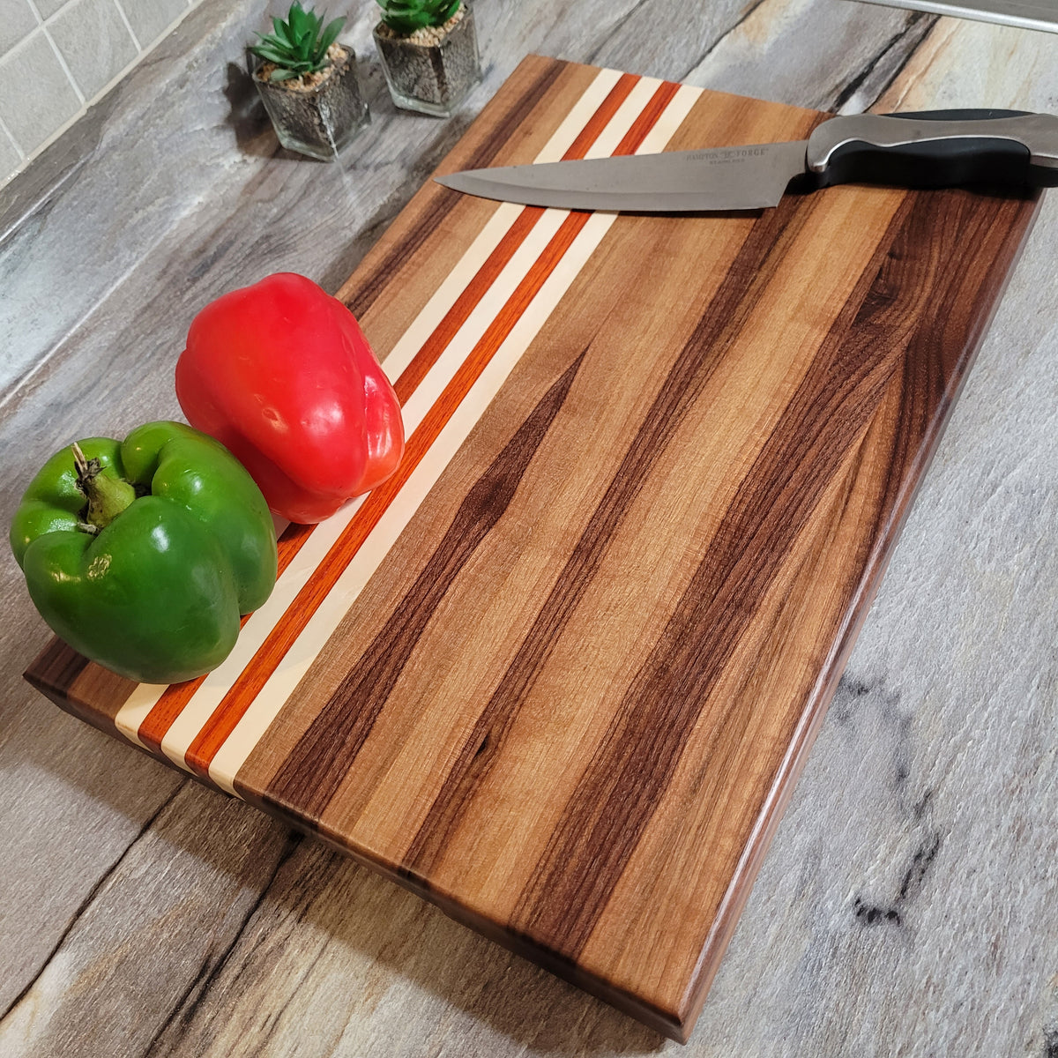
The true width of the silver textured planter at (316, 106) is 4.6 cm.
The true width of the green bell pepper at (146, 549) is 8.8 cm.
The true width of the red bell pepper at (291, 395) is 9.3 cm.
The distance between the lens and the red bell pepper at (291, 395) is 59.1 cm.
